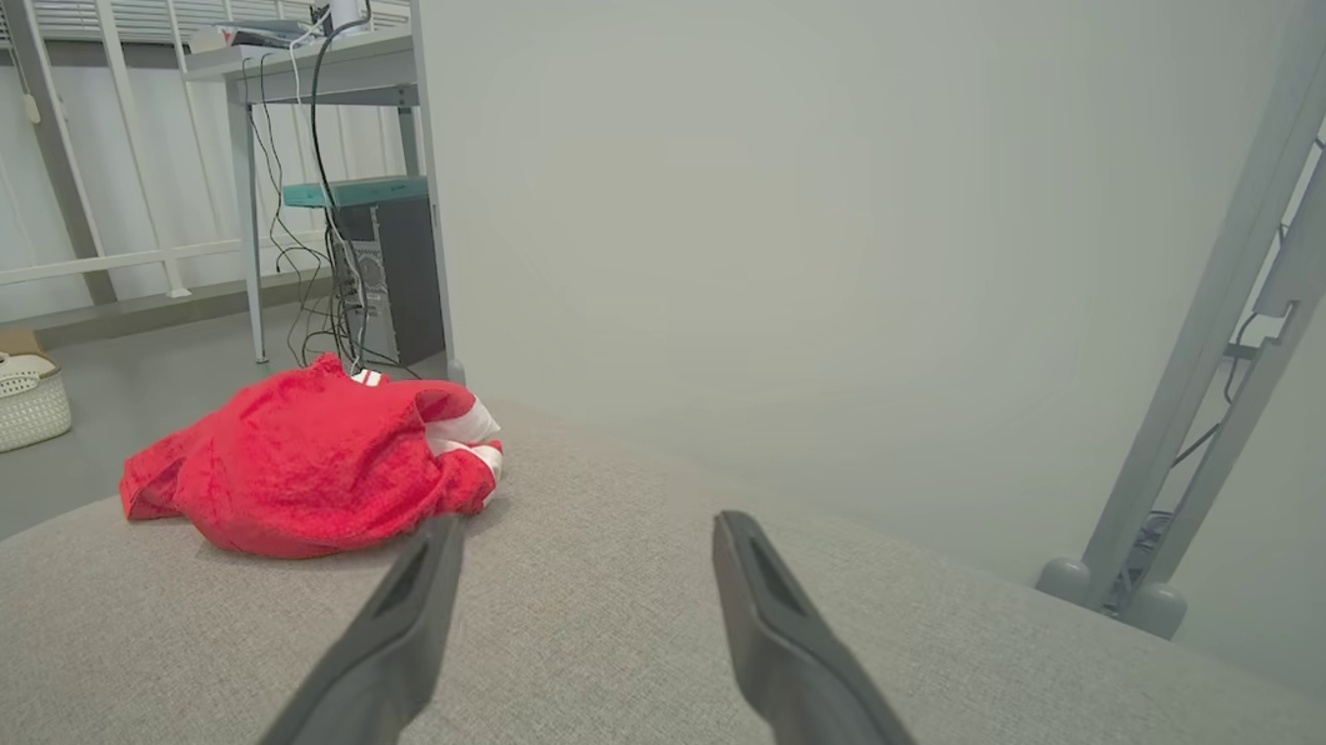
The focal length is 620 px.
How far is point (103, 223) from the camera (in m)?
1.96
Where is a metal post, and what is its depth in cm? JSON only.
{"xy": [31, 60], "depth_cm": 166.2}
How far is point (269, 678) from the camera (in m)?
0.28
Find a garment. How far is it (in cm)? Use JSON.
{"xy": [336, 456], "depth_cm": 34.3}
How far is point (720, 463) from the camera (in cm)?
78.7
